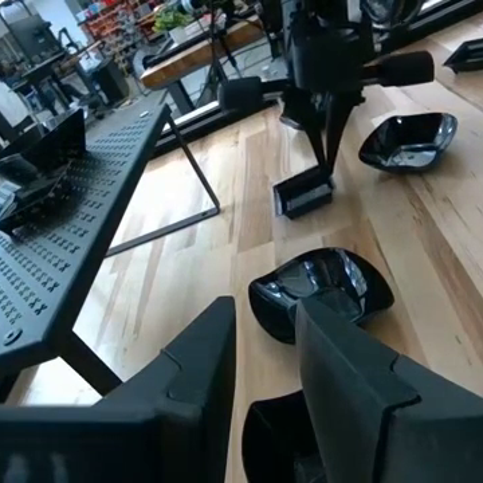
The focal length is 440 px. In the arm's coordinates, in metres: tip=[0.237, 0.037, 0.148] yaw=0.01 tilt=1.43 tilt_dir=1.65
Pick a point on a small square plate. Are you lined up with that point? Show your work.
Small square plate: pixel (301, 199)
Spot straight below the gripper: below the picture
Gap right in the picture: about 0.008 m
Gap up in the picture: about 0.317 m
Picture right, in the arm's axes = (cos(yaw), sin(yaw)) = (cos(0.01), sin(0.01)) = (1.000, 0.010)
Picture up, in the arm's axes = (-sin(yaw), cos(yaw)) = (-0.010, 1.000)
Move = gap right * picture right + gap up * picture up = 0.008 * (1.000, 0.010) + 0.317 * (-0.010, 1.000) = (0.005, 0.317) m
Target = tip + move = (0.237, 0.037) + (0.005, 0.317) = (0.242, 0.354) m
Length of the move = sqrt(0.005^2 + 0.317^2) = 0.317 m
Lined up (within 0.02 m)? 0.317 >= 0.02, so no
